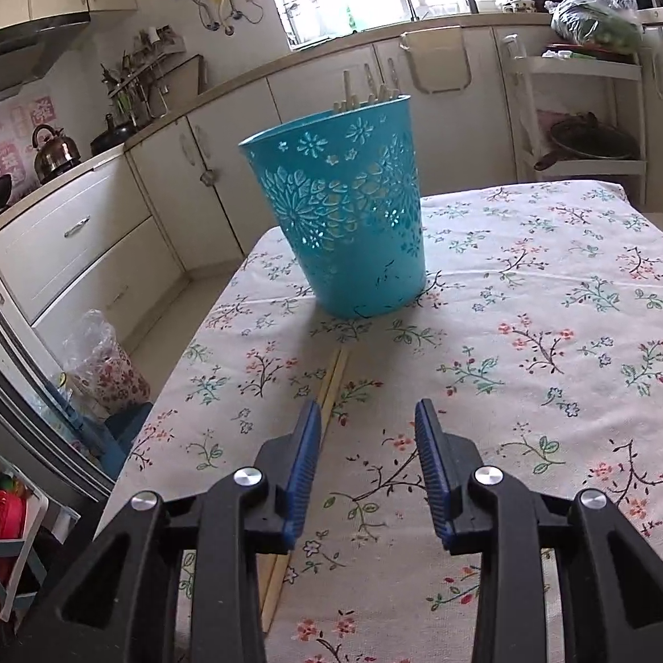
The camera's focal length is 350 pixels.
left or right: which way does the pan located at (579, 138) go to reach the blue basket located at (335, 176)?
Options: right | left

left

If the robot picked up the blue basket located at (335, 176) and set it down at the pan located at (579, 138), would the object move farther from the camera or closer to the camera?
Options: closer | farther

farther

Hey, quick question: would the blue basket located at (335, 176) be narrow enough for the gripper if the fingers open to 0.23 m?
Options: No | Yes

Yes

